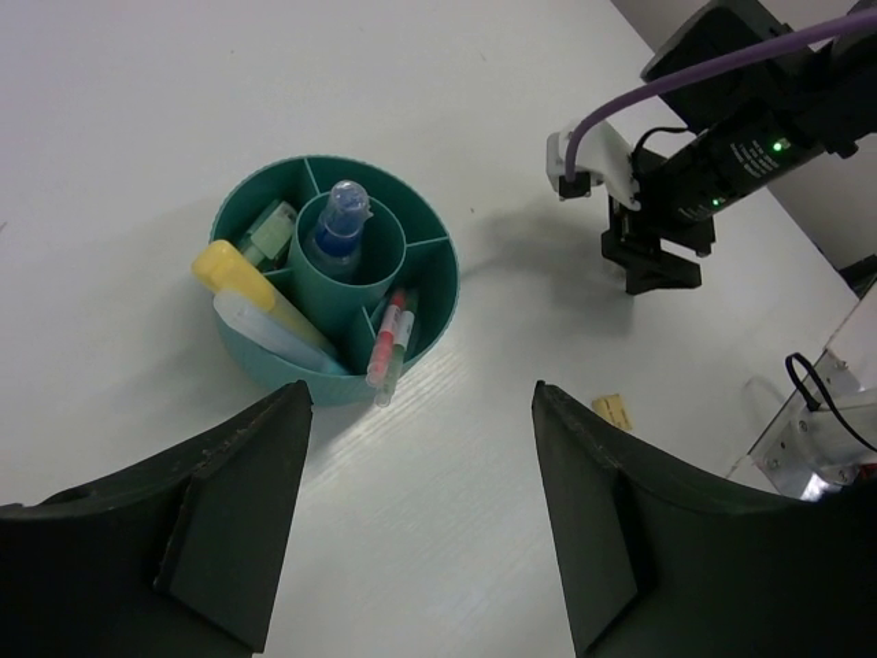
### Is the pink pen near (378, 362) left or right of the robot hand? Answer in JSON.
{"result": "left"}

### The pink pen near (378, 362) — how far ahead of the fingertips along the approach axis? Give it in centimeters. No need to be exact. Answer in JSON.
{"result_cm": 8}

